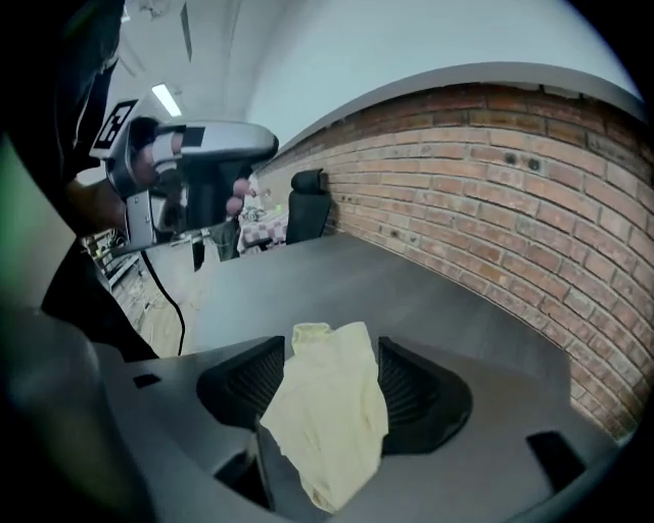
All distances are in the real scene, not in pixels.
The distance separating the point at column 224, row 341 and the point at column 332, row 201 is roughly 93.8 centimeters.
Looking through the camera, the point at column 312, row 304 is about 41.1 centimeters away.
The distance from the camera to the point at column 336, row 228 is 102.7 centimeters.
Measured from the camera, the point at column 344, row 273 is 54.3 centimeters away.
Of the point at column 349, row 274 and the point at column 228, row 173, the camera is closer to the point at column 228, row 173.
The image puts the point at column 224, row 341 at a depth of 29.9 centimeters.
